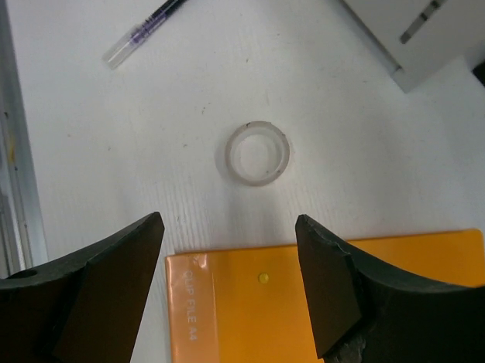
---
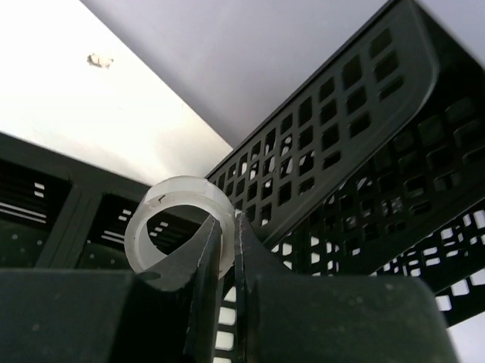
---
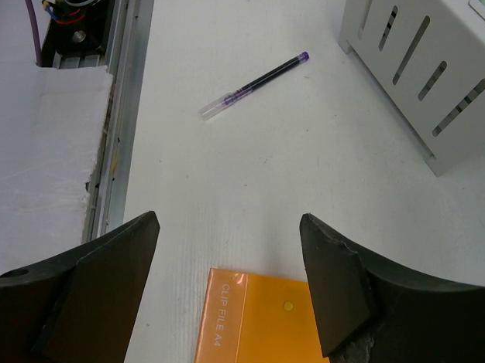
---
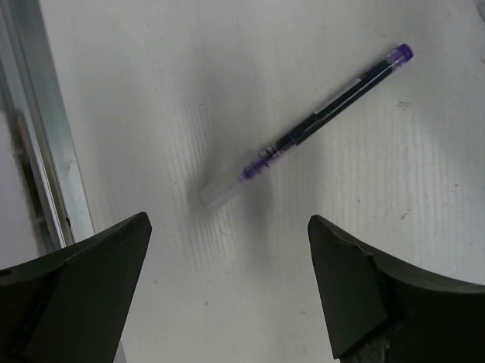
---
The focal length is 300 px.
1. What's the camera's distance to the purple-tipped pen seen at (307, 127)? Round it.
roughly 17 centimeters
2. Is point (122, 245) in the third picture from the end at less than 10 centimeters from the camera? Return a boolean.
false
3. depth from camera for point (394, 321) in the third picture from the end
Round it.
roughly 3 centimeters
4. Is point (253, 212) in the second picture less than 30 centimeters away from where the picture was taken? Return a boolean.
true
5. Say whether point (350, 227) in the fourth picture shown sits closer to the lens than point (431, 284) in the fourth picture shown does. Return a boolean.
false
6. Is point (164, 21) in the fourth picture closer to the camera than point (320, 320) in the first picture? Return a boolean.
false
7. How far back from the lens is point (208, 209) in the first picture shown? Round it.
roughly 25 centimeters
